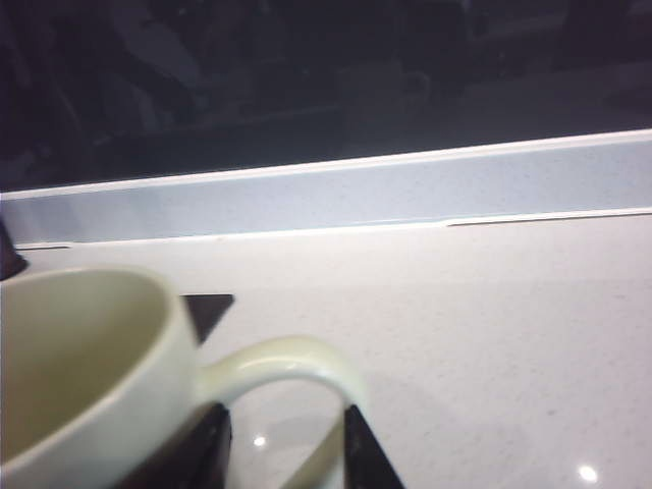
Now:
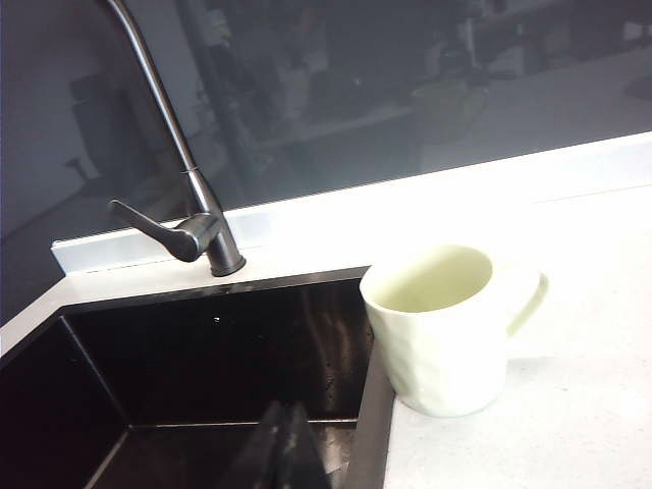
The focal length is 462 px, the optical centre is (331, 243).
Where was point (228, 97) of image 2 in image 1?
[17, 20]
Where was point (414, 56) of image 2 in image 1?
out of view
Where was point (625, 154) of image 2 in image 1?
[591, 169]
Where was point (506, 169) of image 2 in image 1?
[412, 174]
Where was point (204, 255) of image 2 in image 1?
out of view
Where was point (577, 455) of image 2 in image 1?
out of view
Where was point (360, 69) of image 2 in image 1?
out of view
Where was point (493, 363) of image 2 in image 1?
out of view
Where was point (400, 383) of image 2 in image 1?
out of view
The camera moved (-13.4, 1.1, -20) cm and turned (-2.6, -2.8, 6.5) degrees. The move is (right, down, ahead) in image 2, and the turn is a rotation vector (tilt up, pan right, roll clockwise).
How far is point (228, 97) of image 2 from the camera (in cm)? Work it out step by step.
Match in image 1: (17, 20)
Lens distortion: small
Without the rotation = (17, 20) rotated by (2.6, 2.8, -6.5) degrees = (19, 37)
Disparity in x = 19 - 228 = -209 px
Pixels from centre = 19 - 331 = -312 px
Depth = (focal length · move right - pixels from centre · move ahead) / disparity = (462 · (-13.4) - (-312) · (-20)) / (-209) = (-6190.8 - 6240) / (-209) = -12430.8 / (-209) = 59.5 cm
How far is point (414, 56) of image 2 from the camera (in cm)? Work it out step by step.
Match in image 1: out of view, so can't triangulate
Estimated depth ≈ 52.9 cm
